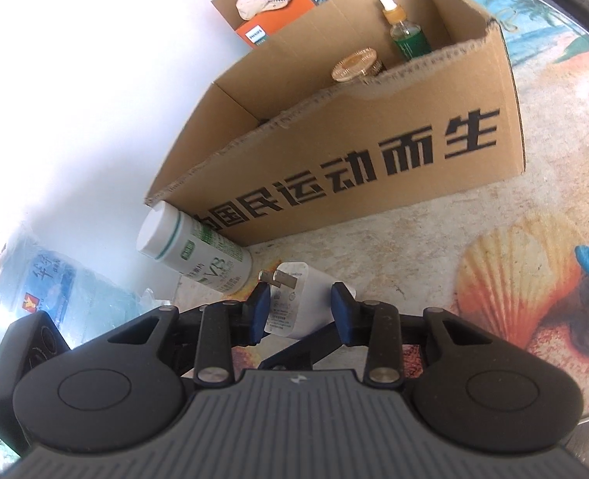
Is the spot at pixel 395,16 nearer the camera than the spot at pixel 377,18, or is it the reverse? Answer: the spot at pixel 395,16
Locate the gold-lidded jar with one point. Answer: 355,66
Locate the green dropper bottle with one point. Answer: 405,31
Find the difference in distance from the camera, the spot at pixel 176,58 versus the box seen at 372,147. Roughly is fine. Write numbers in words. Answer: eighty-three centimetres
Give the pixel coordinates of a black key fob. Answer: not visible
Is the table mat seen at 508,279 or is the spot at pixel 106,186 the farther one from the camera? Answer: the spot at pixel 106,186
